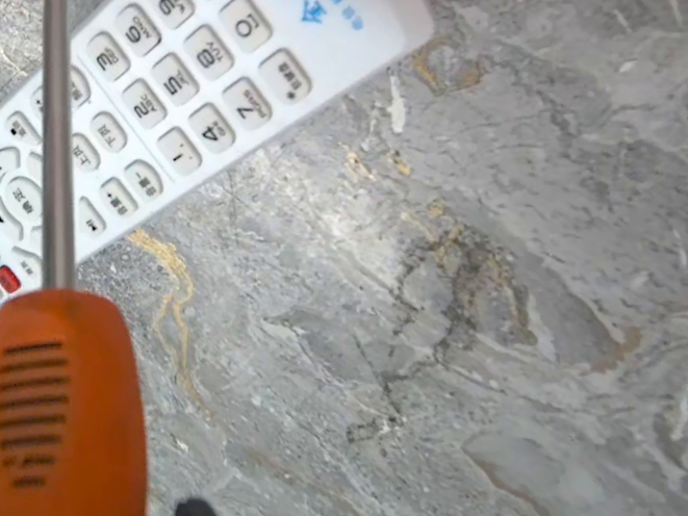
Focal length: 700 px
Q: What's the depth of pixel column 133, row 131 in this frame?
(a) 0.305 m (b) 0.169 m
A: (b) 0.169 m
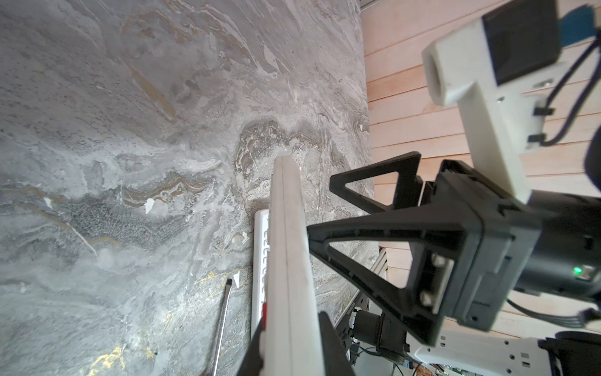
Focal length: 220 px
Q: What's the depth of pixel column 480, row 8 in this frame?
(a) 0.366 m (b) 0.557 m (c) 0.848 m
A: (b) 0.557 m
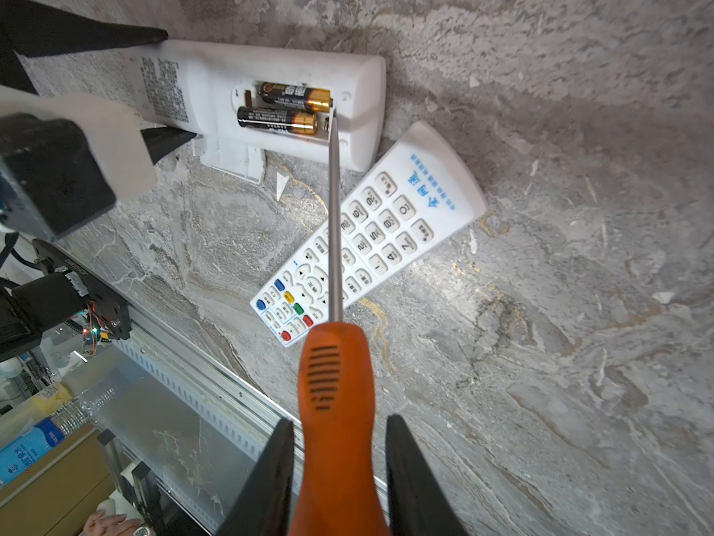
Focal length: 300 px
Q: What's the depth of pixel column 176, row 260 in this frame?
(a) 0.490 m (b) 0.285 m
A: (b) 0.285 m
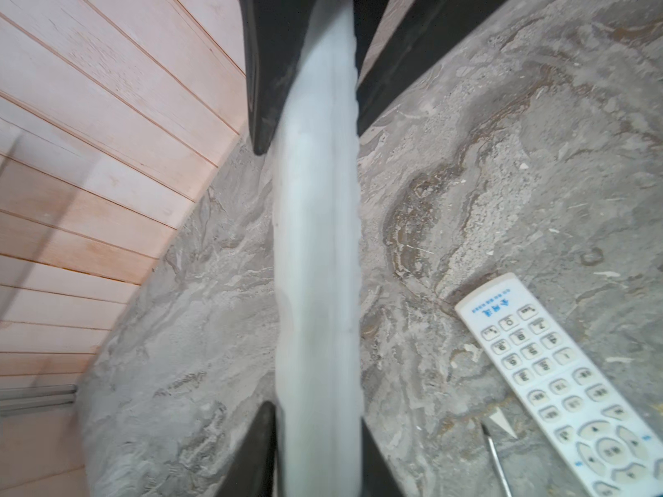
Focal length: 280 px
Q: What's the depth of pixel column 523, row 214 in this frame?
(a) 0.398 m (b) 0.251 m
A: (b) 0.251 m
